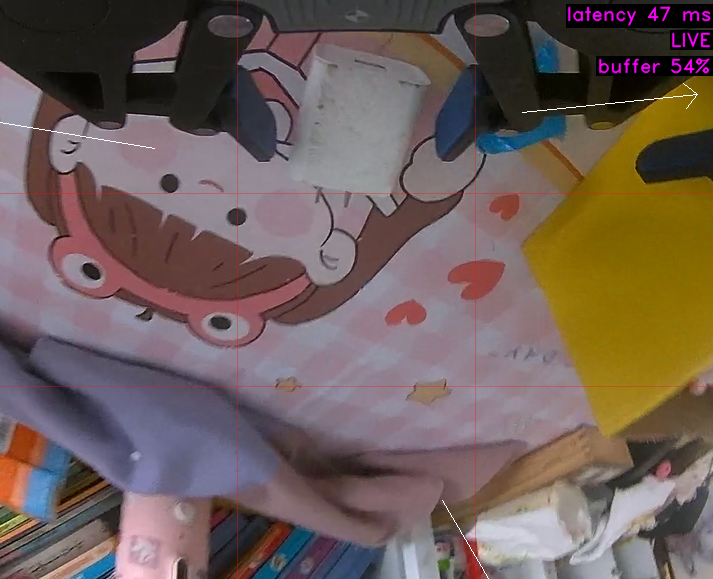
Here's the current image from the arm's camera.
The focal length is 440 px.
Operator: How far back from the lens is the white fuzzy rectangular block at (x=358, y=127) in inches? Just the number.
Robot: 5.8
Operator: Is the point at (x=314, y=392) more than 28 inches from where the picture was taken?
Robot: no
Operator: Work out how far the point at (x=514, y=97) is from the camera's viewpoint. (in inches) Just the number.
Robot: 2.9
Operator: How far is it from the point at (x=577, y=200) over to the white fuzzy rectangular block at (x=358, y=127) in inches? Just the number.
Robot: 4.9
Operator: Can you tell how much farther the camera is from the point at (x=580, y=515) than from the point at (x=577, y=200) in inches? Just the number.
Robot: 8.4
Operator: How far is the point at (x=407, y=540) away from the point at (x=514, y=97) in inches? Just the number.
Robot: 20.5
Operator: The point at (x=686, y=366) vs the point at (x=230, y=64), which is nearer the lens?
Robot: point at (x=230, y=64)
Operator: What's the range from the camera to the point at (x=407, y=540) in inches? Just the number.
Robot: 18.3
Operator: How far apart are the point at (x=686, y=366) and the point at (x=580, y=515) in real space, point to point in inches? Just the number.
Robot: 15.8
